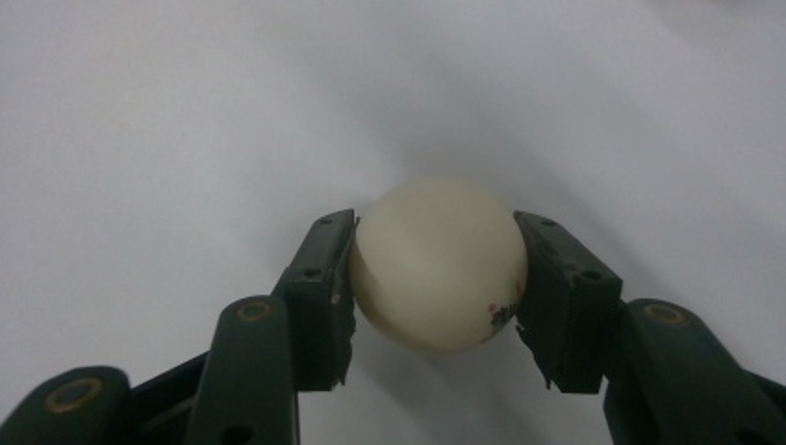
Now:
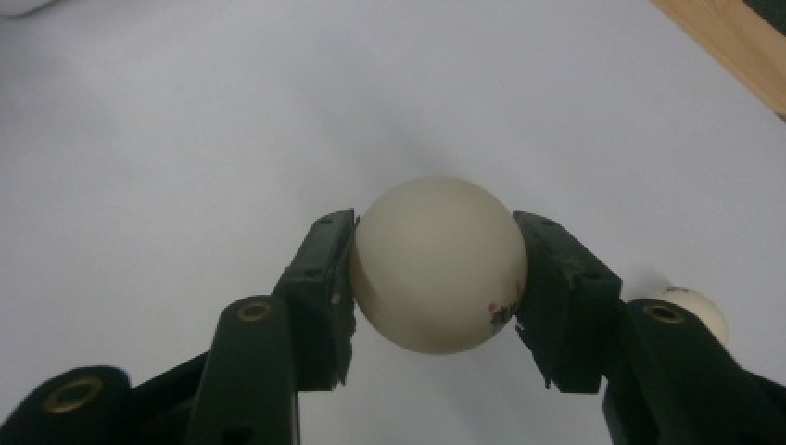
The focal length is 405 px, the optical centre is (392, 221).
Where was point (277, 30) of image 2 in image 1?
out of view
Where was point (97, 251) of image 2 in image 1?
out of view
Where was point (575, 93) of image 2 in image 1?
out of view
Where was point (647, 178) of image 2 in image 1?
out of view
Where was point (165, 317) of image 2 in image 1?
out of view
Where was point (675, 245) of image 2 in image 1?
out of view
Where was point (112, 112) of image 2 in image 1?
out of view
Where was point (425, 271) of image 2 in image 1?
moved
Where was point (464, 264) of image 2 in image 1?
moved
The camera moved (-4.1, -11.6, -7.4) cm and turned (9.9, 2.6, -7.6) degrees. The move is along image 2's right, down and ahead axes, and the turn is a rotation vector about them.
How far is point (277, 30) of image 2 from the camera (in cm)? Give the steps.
Match in image 1: out of view, so can't triangulate
Estimated depth ≈ 26.5 cm
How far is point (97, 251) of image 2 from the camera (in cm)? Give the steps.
Match in image 1: out of view, so can't triangulate
Estimated depth ≈ 21.4 cm
